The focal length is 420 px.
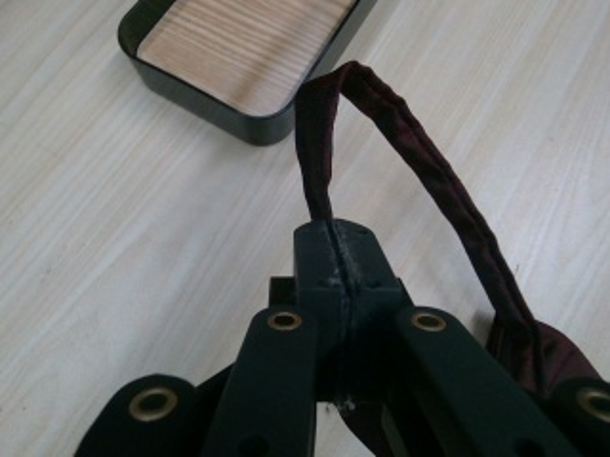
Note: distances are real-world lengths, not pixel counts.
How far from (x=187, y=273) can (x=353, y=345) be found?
0.14 meters

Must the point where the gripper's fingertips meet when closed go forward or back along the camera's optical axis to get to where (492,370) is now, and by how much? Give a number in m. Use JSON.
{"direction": "back", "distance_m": 0.051}

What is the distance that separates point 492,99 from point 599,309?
4.86 inches

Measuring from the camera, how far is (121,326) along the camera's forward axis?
0.19m

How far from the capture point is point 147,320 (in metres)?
0.20

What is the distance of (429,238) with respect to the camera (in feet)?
0.70

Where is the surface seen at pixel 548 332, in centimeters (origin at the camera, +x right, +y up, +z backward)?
(11.3, -4.8, -19.4)

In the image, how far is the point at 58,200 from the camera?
0.686 ft

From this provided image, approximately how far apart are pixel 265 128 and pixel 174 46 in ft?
0.25

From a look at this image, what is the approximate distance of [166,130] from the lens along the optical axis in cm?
22.2

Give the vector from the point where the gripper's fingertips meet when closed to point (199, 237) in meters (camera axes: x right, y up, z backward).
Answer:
(-0.060, 0.003, -0.094)

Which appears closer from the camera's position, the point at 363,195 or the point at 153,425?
the point at 153,425

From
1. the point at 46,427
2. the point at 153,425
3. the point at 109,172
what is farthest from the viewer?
the point at 109,172

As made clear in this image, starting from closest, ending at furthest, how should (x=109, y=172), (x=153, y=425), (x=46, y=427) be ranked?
(x=153, y=425), (x=46, y=427), (x=109, y=172)

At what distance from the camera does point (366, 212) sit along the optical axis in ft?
0.71

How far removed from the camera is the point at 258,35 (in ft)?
0.76

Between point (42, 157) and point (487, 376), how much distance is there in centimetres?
23.4

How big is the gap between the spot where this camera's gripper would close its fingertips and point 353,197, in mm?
108

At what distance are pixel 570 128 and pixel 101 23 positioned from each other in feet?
0.91

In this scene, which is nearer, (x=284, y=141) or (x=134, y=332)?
(x=134, y=332)

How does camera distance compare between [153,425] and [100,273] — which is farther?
[100,273]

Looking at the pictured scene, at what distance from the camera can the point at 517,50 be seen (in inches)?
9.72

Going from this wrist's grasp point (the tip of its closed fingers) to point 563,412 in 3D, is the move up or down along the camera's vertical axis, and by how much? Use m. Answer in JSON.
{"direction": "down", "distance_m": 0.018}

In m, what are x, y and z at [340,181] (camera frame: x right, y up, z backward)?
(0.018, 0.025, -0.219)

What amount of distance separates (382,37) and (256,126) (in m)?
0.10

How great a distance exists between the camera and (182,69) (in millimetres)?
222

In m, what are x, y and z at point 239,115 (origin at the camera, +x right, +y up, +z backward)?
(-0.031, 0.054, -0.196)
